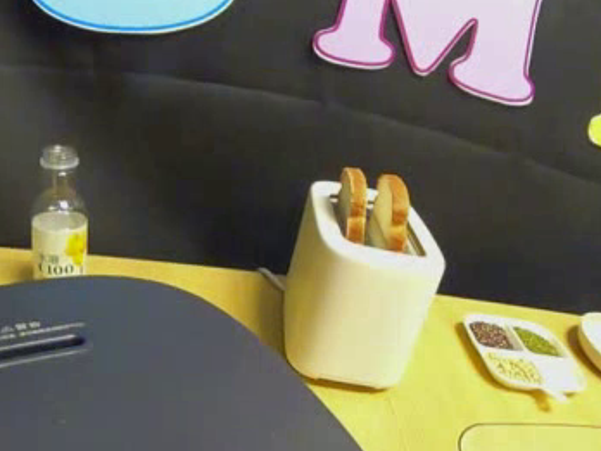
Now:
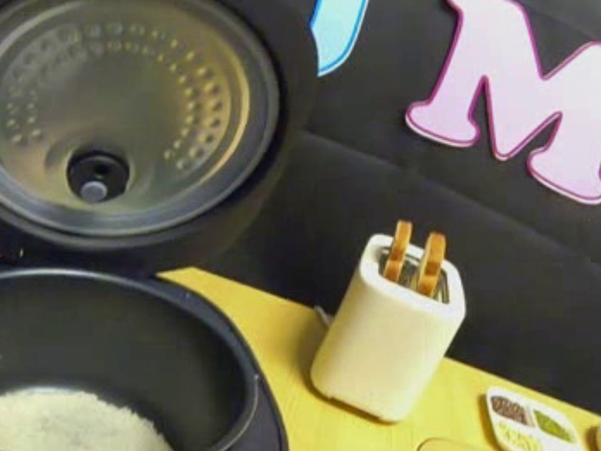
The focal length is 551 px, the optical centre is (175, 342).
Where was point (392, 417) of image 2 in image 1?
[386, 384]
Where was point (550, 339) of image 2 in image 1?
[503, 244]
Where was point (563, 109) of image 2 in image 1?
[477, 16]
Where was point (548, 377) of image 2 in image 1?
[510, 283]
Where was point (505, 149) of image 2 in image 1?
[424, 64]
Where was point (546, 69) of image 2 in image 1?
out of view
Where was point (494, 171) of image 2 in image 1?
[416, 88]
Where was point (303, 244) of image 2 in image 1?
[230, 205]
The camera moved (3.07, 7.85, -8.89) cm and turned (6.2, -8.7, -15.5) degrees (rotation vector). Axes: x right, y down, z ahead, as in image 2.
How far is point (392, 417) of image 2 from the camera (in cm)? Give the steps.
In image 1: (386, 384)
Lens distortion: too large to triangulate
Depth by eye ≈ 58.1 cm
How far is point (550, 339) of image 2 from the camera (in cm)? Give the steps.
In image 1: (503, 244)
Lens distortion: too large to triangulate
Depth by eye ≈ 77.6 cm
